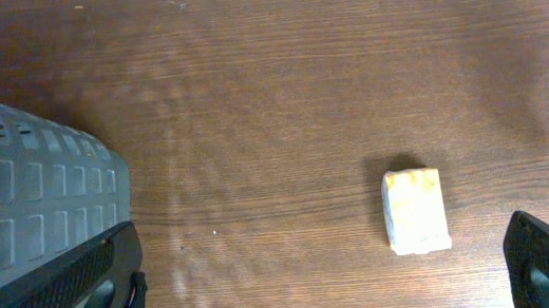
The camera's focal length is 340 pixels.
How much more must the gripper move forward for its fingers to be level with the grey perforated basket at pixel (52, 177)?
About 12.6cm

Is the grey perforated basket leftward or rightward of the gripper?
Left

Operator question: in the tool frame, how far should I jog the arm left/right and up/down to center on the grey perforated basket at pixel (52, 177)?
Left by 18.5cm, down by 7.1cm

